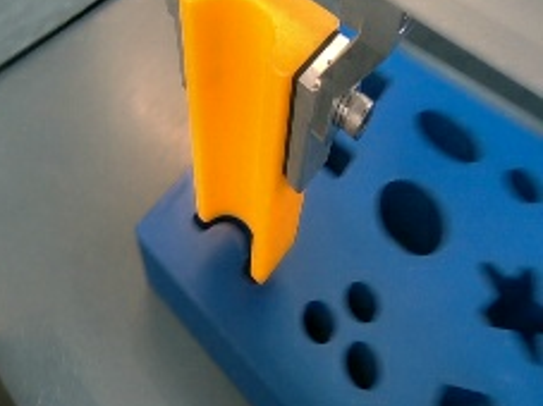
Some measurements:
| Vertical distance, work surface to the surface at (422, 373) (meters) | 0.049 |
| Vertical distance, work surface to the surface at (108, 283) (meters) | 0.000 |
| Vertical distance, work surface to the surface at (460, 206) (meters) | 0.049 |
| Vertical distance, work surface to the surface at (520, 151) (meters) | 0.049 |
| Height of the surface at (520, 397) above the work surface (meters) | 0.049 |
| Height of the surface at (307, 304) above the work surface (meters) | 0.049 |
